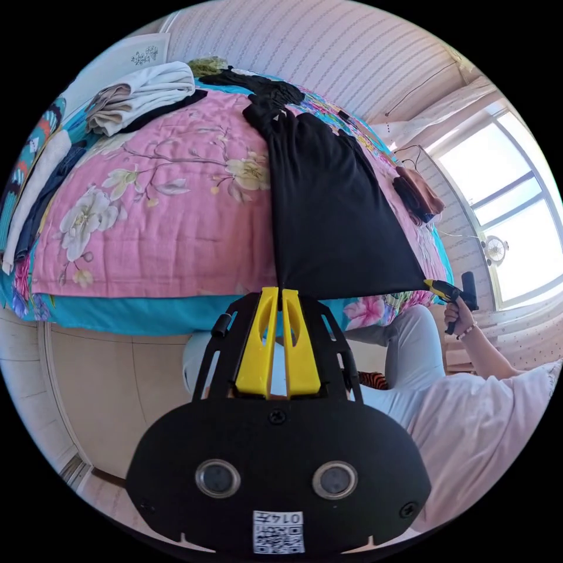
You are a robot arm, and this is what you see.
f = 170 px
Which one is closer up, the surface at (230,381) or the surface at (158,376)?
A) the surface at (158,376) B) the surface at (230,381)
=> B
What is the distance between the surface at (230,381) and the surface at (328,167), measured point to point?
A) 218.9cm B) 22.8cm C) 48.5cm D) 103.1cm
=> C
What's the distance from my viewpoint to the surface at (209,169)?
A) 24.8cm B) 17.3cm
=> A
